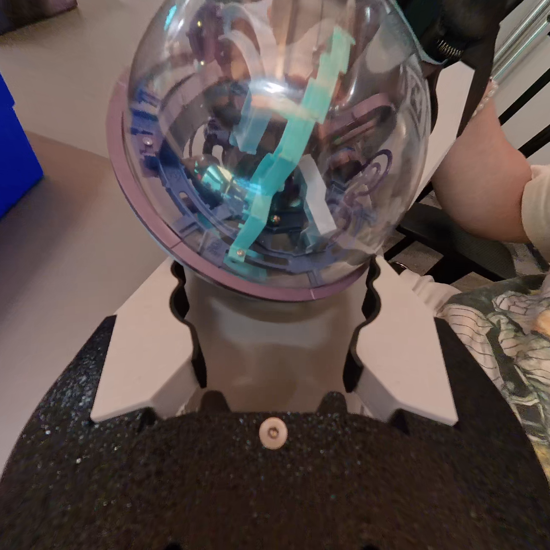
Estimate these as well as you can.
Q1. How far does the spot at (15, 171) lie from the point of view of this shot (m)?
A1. 0.151

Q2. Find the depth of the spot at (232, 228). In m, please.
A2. 0.091

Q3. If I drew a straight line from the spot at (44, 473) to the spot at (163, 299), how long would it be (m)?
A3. 0.055

